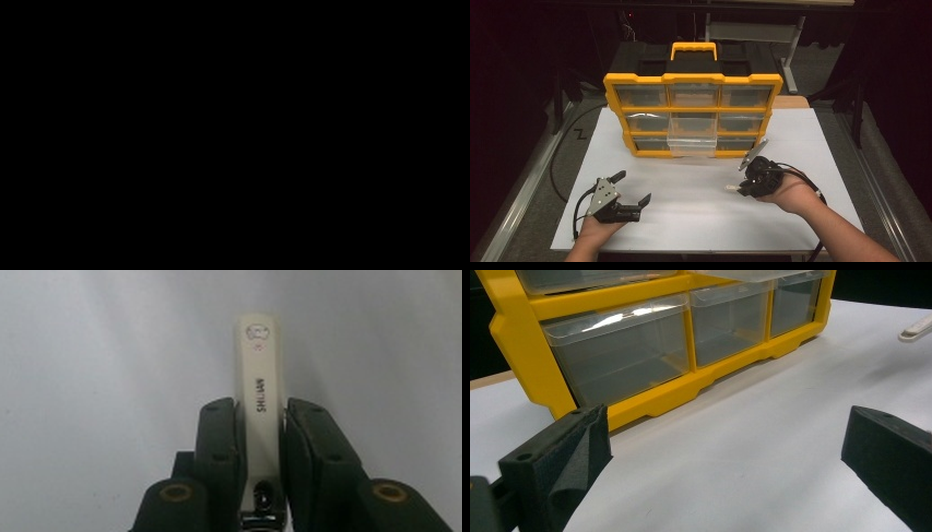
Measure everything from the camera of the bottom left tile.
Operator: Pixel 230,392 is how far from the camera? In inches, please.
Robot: 7.3 in
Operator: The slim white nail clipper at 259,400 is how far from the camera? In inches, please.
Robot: 3.9 in
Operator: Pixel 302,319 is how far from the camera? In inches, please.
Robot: 7.5 in
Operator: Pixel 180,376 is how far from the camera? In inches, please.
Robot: 7.4 in
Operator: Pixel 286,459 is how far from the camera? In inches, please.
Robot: 3.8 in
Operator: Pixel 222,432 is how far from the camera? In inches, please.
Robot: 3.5 in
